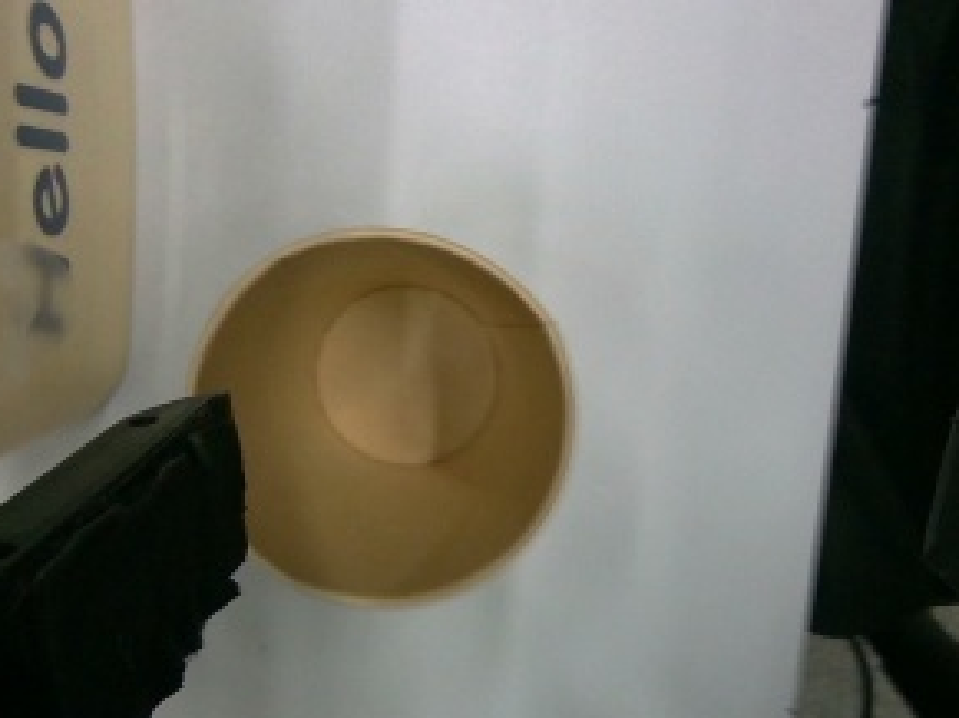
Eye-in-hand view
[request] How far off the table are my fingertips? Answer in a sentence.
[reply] To bring its tips level with the table, the hand must descend 0.107 m.
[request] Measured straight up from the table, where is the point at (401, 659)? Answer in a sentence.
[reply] Relative to the table, the height of the point at (401, 659) is 0.000 m.
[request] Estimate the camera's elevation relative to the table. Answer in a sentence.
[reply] The lens's height over the table is 0.216 m.
